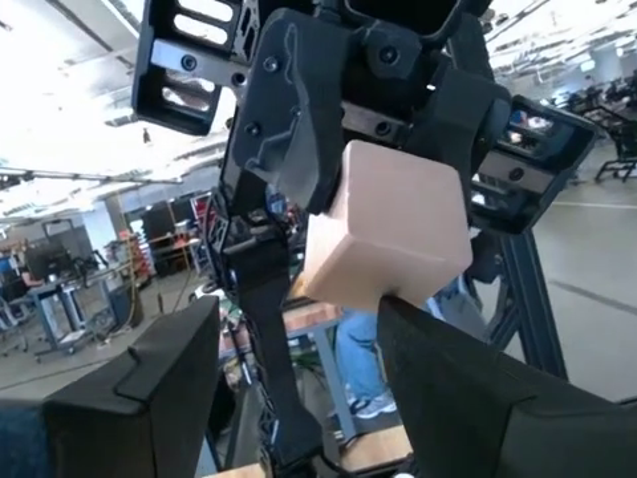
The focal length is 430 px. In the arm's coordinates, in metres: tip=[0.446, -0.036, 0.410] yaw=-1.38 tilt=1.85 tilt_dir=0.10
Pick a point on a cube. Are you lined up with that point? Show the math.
Cube: at (388, 227)
Going straight down, the gripper lands at: (307, 317)
Offset right in the picture ~ 0.023 m
Offset up in the picture ~ -0.012 m (as if seen from straight overhead; perspective puts the point's pixel above the landing spot)
Picture right, in the arm's axes = (cos(yaw), sin(yaw)) = (cos(-1.38), sin(-1.38)) = (0.190, -0.982)
Picture up, in the arm's axes = (-sin(yaw), cos(yaw)) = (0.982, 0.190)
Move = offset right * picture right + offset up * picture up = 0.023 * (0.190, -0.982) + (-0.012) * (0.982, 0.190) = (-0.007, -0.025) m
Target = tip + move = (0.446, -0.036) + (-0.007, -0.025) = (0.439, -0.061) m
Length of the move = sqrt((-0.007)**2 + (-0.025)**2) = 0.026 m
Lined up (within 0.02 m)? 0.026 >= 0.02, so no
